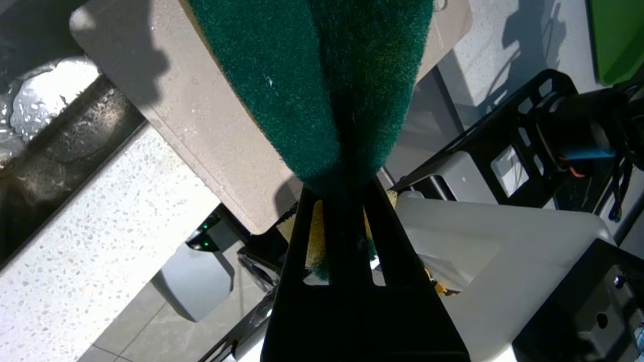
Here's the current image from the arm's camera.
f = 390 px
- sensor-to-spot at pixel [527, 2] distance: 55.4cm
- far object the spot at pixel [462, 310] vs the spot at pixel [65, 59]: the spot at pixel [65, 59]
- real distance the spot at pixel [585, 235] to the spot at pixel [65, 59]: 53.7cm
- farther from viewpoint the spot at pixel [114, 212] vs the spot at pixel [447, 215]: the spot at pixel [447, 215]
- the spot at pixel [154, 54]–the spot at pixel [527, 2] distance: 51.2cm
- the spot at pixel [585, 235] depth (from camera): 24.7cm
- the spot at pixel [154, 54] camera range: 30.0cm
